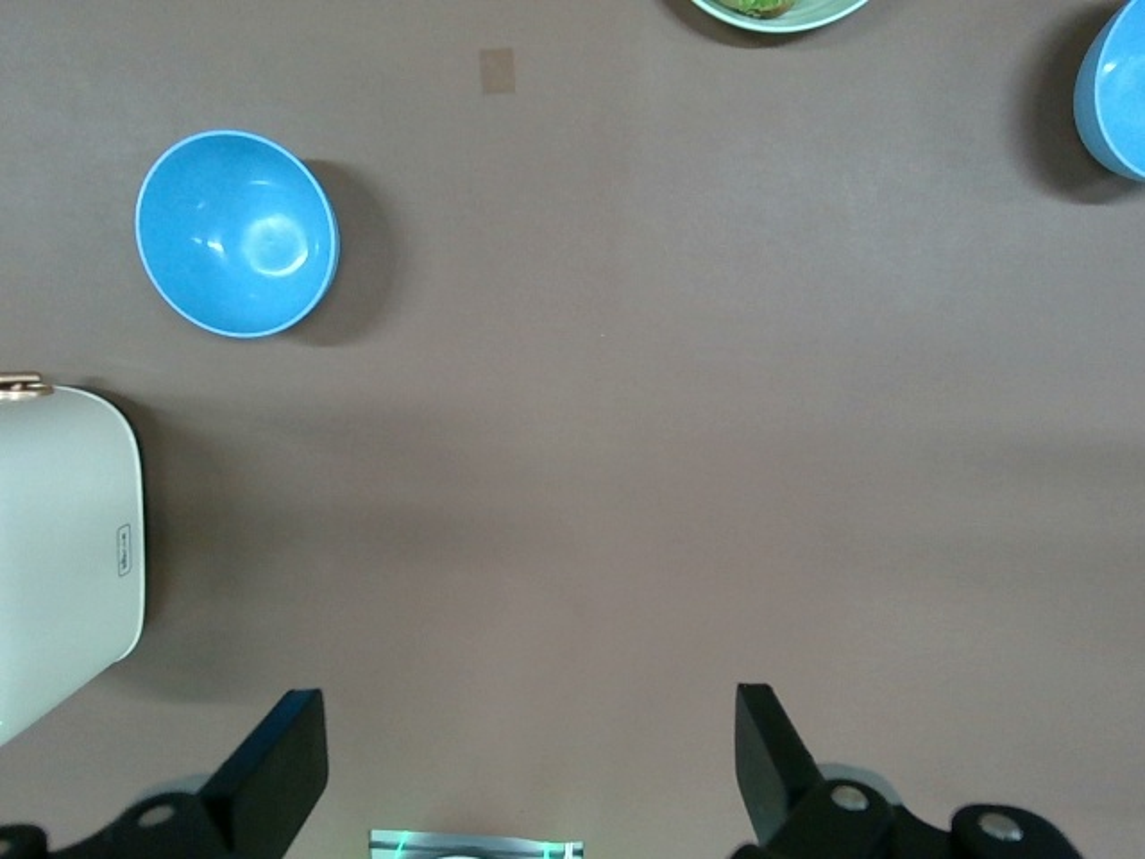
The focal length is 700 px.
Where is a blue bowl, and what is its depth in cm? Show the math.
Position in the image: (237, 228)
Edges: (167, 301), (303, 166)
Apparent span = sqrt((303 - 167)**2 + (301 - 166)**2) = 192 px
True span ~ 13.2 cm
Depth = focal length * true span / apparent span = 700 * 13.2 / 192 = 48.1 cm
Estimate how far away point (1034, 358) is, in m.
0.531
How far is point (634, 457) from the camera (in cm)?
54.9
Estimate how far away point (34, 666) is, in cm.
44.5
